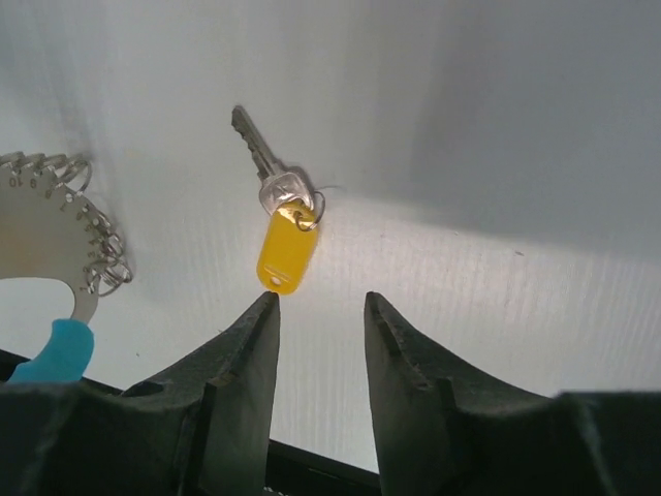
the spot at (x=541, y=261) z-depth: 165 mm
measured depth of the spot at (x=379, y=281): 194 mm
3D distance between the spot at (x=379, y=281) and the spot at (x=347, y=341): 38 mm
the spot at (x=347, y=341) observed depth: 213 mm
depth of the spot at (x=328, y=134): 176 mm
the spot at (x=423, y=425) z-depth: 65 mm
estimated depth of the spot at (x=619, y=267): 156 mm
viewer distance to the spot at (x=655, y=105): 134 mm
